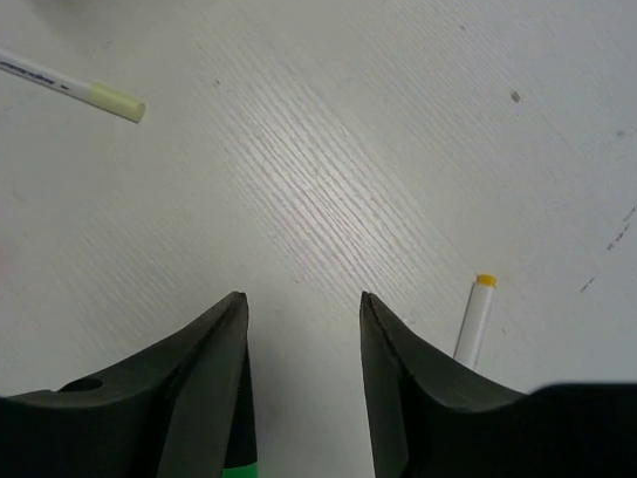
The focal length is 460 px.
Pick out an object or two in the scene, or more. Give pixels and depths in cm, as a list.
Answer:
- short yellow-tipped pen (472,322): 27.8 cm
- pale pen (53,82): 27.2 cm

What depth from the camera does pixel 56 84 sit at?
0.893 feet

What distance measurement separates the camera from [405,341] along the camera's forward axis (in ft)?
0.34

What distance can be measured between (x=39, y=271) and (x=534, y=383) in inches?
12.03

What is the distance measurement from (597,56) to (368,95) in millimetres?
155

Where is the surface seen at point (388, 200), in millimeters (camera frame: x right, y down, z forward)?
(43, -23, 282)

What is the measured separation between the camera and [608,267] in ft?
0.94

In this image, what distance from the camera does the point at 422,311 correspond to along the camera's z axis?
278mm

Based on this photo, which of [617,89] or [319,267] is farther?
[617,89]

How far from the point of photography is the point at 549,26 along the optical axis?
29.7cm

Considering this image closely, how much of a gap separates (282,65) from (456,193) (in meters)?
0.13

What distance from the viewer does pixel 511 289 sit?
11.12 inches

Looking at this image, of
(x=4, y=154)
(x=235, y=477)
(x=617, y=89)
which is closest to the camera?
(x=235, y=477)

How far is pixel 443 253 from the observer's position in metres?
0.28

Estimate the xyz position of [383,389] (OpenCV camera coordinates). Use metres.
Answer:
(0.014, 0.032, 0.096)

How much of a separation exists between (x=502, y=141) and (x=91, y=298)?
26.8cm

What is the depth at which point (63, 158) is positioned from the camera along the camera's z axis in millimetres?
272
